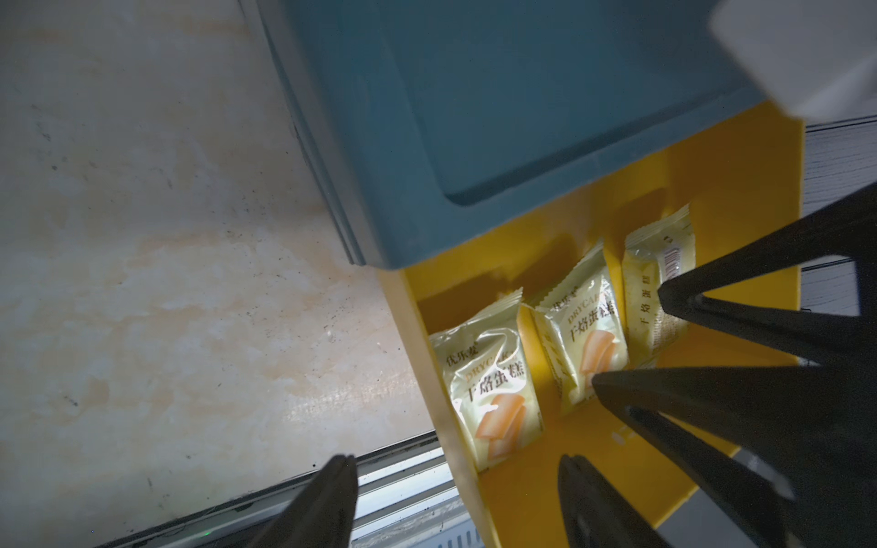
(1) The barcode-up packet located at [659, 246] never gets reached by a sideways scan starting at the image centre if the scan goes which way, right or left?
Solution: Left.
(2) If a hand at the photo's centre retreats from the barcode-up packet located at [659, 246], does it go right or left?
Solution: Left.
